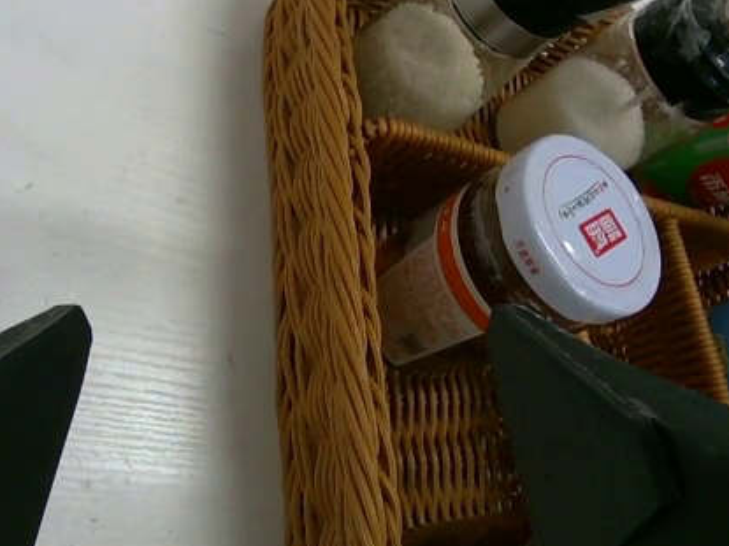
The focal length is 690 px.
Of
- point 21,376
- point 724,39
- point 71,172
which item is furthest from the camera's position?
point 724,39

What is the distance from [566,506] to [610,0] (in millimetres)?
179

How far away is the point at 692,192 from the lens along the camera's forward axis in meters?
0.371

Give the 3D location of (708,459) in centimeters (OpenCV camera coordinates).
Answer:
(3.4, 1.8, 7.1)

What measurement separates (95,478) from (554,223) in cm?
15.9

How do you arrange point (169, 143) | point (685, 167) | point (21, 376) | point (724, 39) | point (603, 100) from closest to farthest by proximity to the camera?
point (21, 376)
point (169, 143)
point (724, 39)
point (603, 100)
point (685, 167)

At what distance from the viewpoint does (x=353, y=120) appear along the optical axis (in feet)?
0.781

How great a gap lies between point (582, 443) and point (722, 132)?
0.300m

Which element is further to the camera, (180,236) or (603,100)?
(603,100)

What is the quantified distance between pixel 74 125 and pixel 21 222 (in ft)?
0.145

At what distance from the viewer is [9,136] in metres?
0.228

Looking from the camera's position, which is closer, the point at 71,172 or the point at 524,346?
the point at 524,346

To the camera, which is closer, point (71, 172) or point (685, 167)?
point (71, 172)

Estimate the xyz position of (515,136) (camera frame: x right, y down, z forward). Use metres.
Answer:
(0.075, -0.069, 0.349)

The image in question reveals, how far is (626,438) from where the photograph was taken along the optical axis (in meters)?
0.088

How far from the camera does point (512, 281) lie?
212 mm

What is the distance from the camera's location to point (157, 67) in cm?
27.2

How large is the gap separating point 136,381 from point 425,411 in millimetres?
117

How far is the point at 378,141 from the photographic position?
9.75 inches

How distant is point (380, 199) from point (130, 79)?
0.367 ft

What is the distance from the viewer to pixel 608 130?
0.318 meters

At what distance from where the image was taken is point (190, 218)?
0.842 feet

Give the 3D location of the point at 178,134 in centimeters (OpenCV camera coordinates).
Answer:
(-7.5, -5.6, 26.7)
